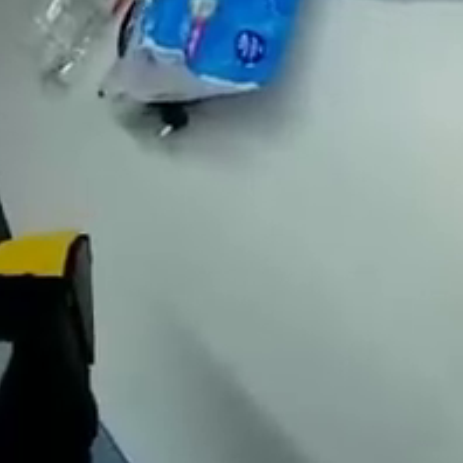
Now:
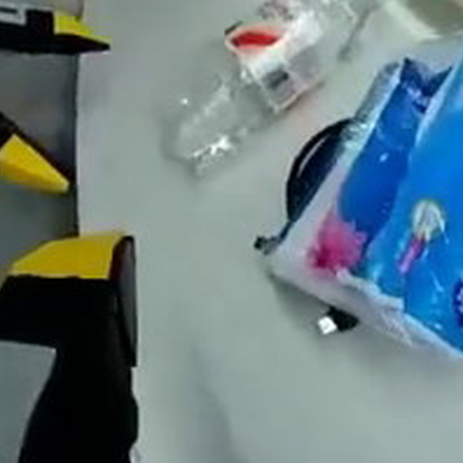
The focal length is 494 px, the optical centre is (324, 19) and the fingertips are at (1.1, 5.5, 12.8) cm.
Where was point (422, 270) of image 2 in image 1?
[206, 41]
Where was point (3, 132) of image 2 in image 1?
out of view
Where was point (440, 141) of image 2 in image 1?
out of view
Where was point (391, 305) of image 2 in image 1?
[175, 59]
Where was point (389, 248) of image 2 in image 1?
[173, 31]
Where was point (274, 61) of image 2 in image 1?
out of view
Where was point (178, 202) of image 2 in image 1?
[55, 109]
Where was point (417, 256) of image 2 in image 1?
[201, 34]
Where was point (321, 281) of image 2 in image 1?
[139, 85]
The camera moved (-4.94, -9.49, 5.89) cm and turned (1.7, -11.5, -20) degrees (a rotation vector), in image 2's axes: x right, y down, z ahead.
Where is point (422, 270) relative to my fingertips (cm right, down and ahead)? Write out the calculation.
Match in image 1: (206, 41)
Lens distortion: too large to triangulate
Depth by eye: about 17.6 cm
Right of the camera: about 3.9 cm
Down from the camera: about 10.0 cm
From the fingertips = (right, down, depth) - fingertips = (3.9, 10.0, 17.6) - (1.1, 5.5, 12.8) = (2.8, 4.5, 4.8) cm
If I closed now, would that point be between the fingertips? no
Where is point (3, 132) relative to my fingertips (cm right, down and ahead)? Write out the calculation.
Match in image 1: out of view, so can't triangulate
Depth by eye: about 25.0 cm
Right of the camera: about -19.6 cm
Down from the camera: about 6.9 cm
From the fingertips = (right, down, depth) - fingertips = (-19.6, 6.9, 25.0) - (1.1, 5.5, 12.8) = (-20.7, 1.4, 12.2) cm
If I closed now, would that point be between the fingertips? no
